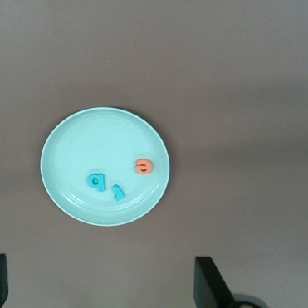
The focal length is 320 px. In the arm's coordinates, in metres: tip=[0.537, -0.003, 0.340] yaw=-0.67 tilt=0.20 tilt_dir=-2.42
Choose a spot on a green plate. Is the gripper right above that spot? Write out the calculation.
Green plate: at (76, 142)
Where the gripper would land: (123, 117)
Offset right in the image ≈ -0.075 m
Offset up in the image ≈ -0.041 m
Image right, in the arm's axes = (cos(yaw), sin(yaw)) = (cos(-0.67), sin(-0.67)) = (0.784, -0.621)
Image up, in the arm's axes = (-sin(yaw), cos(yaw)) = (0.621, 0.784)
Move = offset right × image right + offset up × image up = -0.075 × (0.784, -0.621) + (-0.041) × (0.621, 0.784) = (-0.084, 0.014) m
Goal = tip + move = (0.537, -0.003) + (-0.084, 0.014) = (0.453, 0.011) m
Length of the move = √((-0.084)² + 0.014²) = 0.085 m
Lined up (within 0.02 m)? 0.085 ≥ 0.02, so no
